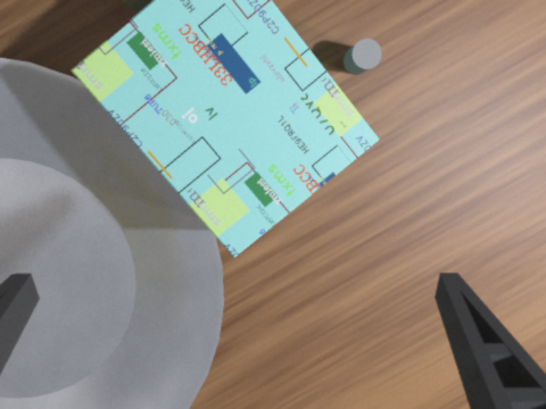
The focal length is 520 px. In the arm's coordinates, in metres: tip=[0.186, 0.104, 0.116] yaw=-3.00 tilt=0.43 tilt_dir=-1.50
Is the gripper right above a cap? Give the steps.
Cap: pixel (362, 57)
Going straight down, the gripper lands at: (250, 216)
Error right in the image ~ 0.054 m
Error up in the image ~ 0.070 m
Image right, in the arm's axes = (cos(yaw), sin(yaw)) = (cos(-3.00), sin(-3.00)) = (-0.990, -0.141)
Image up, in the arm's axes = (-sin(yaw), cos(yaw)) = (0.141, -0.990)
Move = error right * image right + error up * image up = 0.054 * (-0.990, -0.141) + 0.070 * (0.141, -0.990) = (-0.044, -0.077) m
Target = tip + move = (0.186, 0.104) + (-0.044, -0.077) = (0.142, 0.027) m
Length of the move = sqrt((-0.044)**2 + (-0.077)**2) = 0.089 m
Lined up (within 0.02 m)? 0.089 >= 0.02, so no
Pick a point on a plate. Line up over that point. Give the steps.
Plate: pixel (76, 239)
Going straight down, the gripper lands at: (250, 216)
Error right in the image ~ -0.099 m
Error up in the image ~ -0.027 m
Image right, in the arm's axes = (cos(yaw), sin(yaw)) = (cos(-3.00), sin(-3.00)) = (-0.990, -0.141)
Image up, in the arm's axes = (-sin(yaw), cos(yaw)) = (0.141, -0.990)
Move = error right * image right + error up * image up = -0.099 * (-0.990, -0.141) + (-0.027) * (0.141, -0.990) = (0.094, 0.041) m
Target = tip + move = (0.186, 0.104) + (0.094, 0.041) = (0.280, 0.145) m
Length of the move = sqrt(0.094**2 + 0.041**2) = 0.103 m
Lined up before the move (within 0.02 m)? 0.103 >= 0.02, so no
